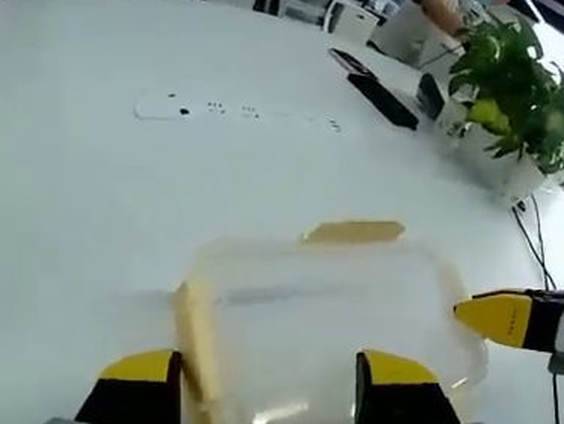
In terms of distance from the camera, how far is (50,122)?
0.238m

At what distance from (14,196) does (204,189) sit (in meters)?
0.160

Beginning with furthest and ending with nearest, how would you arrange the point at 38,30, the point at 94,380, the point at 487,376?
the point at 38,30, the point at 487,376, the point at 94,380

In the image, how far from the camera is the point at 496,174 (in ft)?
1.713

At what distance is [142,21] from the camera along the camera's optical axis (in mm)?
475

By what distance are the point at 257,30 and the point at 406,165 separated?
458mm

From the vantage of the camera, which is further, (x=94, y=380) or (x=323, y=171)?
(x=323, y=171)

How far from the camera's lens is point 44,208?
0.609ft

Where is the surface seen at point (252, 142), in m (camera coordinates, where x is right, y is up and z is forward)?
(-0.031, 0.073, 0.330)

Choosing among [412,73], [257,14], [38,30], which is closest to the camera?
[38,30]

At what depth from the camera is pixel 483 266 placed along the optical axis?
1.174 feet

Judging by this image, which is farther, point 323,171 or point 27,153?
point 323,171

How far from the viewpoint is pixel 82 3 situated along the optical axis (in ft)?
1.547

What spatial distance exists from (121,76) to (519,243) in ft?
2.227

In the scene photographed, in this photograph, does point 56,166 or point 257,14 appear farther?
point 257,14

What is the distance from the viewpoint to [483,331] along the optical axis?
146 millimetres

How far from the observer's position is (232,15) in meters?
0.674

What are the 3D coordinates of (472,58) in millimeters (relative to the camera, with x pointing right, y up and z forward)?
(368, 291, 477)

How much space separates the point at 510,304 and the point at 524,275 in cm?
37.3

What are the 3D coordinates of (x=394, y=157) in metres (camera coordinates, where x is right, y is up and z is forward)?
(0.165, 0.079, 0.443)

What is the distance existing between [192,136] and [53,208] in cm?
15.4

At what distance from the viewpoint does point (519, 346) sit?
123 millimetres

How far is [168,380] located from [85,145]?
23.7 cm
